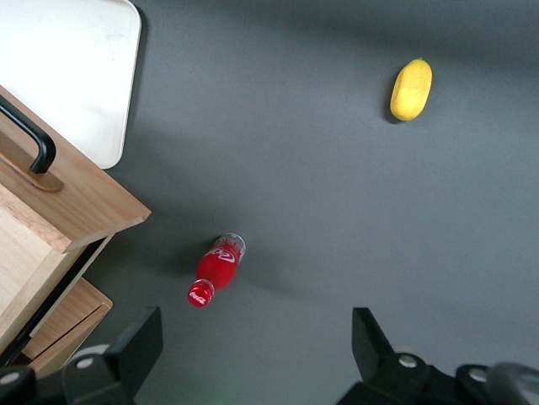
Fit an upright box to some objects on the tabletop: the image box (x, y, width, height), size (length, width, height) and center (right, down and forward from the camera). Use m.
1. red coca-cola bottle: [188, 233, 57, 74]; [0.047, 0.040, 0.192]; [-0.069, 0.084, 0.476] m

